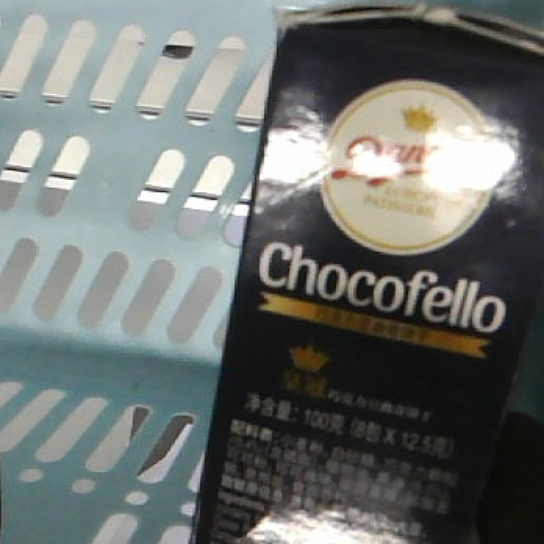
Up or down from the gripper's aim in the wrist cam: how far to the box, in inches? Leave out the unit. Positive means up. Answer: +1.0
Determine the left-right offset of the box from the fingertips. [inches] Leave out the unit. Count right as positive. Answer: +0.8
